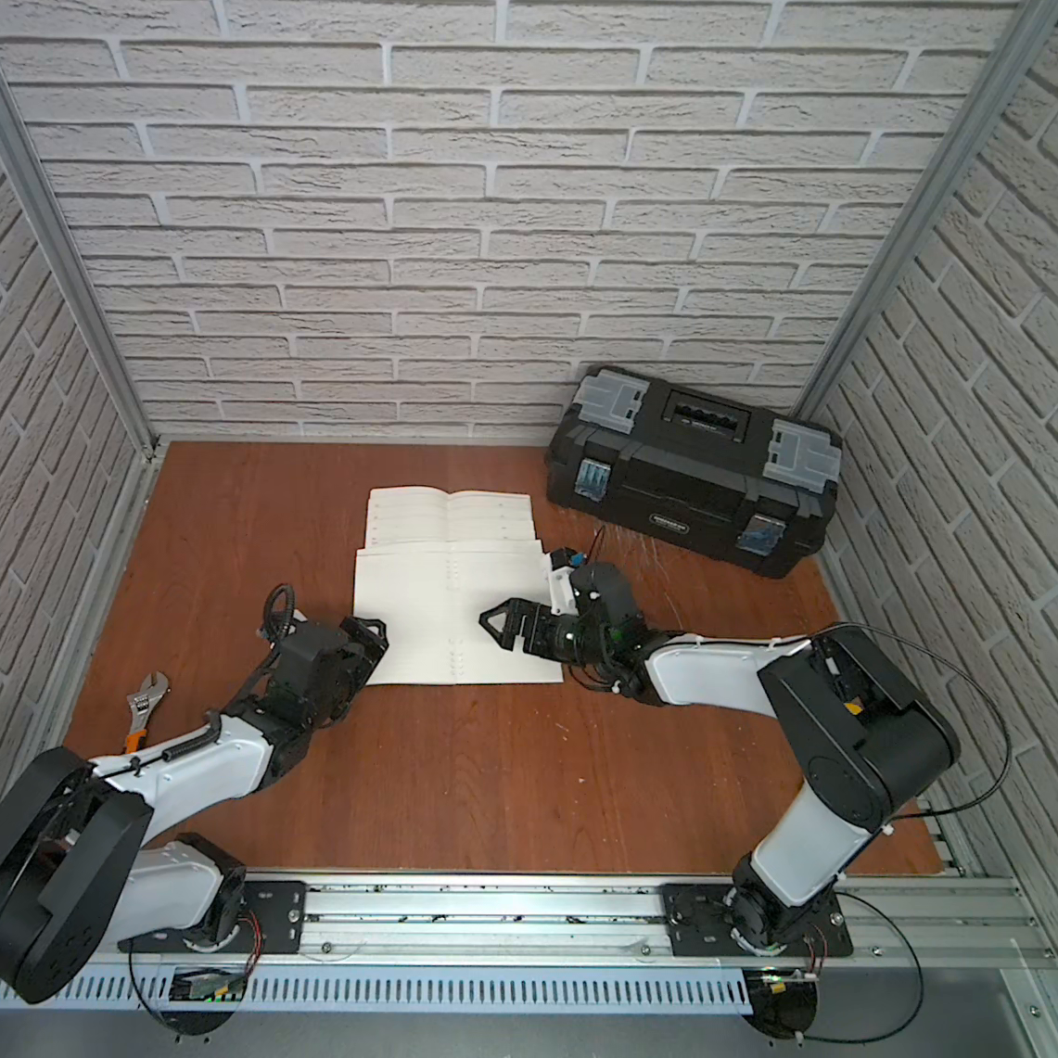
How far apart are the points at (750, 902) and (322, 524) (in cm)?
76.3
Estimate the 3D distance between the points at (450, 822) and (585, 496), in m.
0.520
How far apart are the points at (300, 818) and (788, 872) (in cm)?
53.5
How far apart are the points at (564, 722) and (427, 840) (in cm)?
23.4
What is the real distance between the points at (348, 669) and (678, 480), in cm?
54.1
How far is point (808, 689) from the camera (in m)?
0.499
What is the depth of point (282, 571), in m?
1.049
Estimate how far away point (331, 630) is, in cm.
72.5
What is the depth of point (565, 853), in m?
0.803
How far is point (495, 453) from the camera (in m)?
1.239
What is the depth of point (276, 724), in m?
0.670
